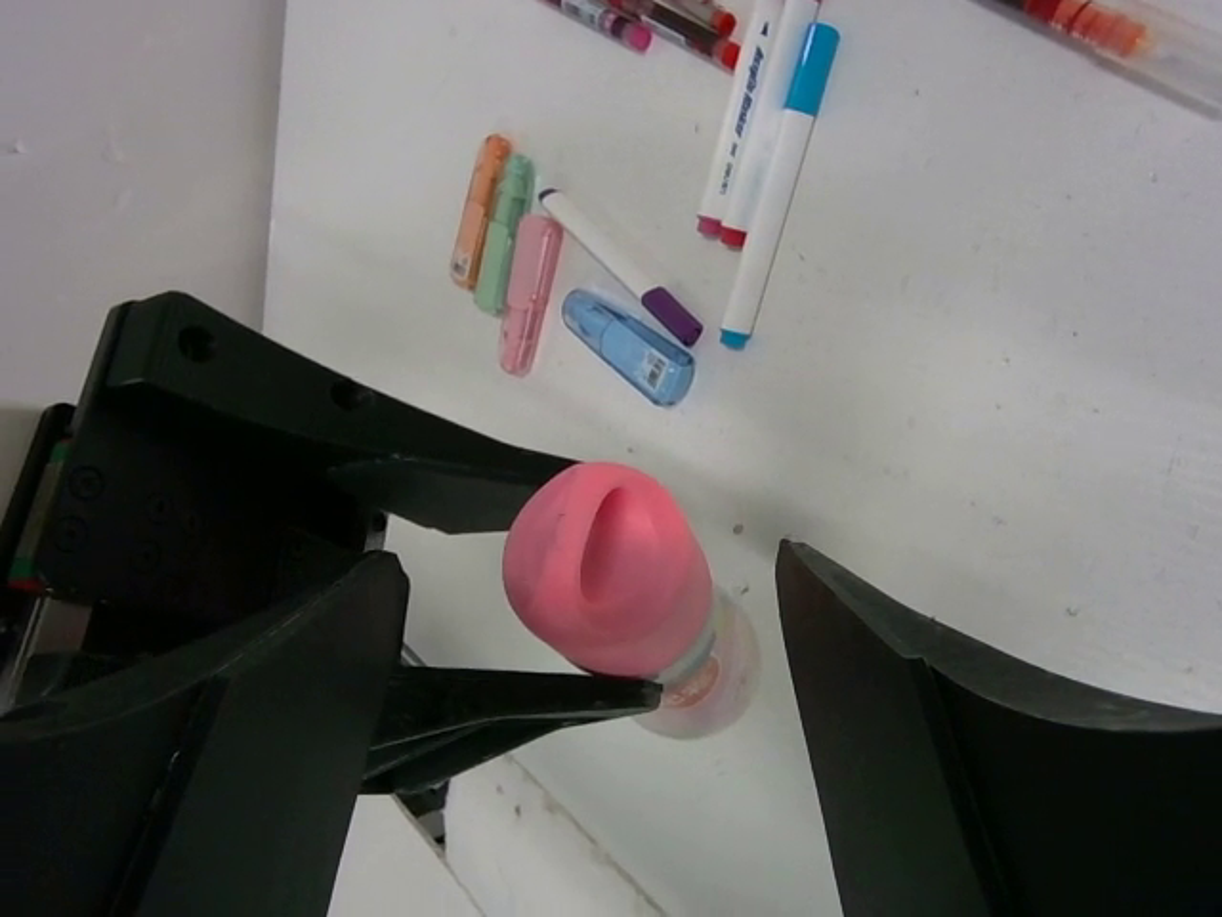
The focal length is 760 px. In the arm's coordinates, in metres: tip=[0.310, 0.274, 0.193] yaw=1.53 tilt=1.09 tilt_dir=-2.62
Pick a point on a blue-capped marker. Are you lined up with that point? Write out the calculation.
Blue-capped marker: at (804, 100)
Spot straight below the gripper: (613, 557)
Error right in the image ≈ -0.041 m (as if seen from straight overhead; perspective puts the point's pixel right of the landing spot)
Error up in the image ≈ 0.149 m
Image right, in the arm's axes = (cos(yaw), sin(yaw)) = (cos(1.53), sin(1.53)) = (0.041, 0.999)
Image up, in the arm's axes = (-sin(yaw), cos(yaw)) = (-0.999, 0.041)
Move = error right * image right + error up * image up = -0.041 * (0.041, 0.999) + 0.149 * (-0.999, 0.041) = (-0.151, -0.035) m
New position = tip + move = (0.310, 0.274) + (-0.151, -0.035) = (0.159, 0.239) m
Distance to move = sqrt((-0.151)^2 + (-0.035)^2) = 0.155 m
Lined up (within 0.02 m)? 0.155 >= 0.02, so no
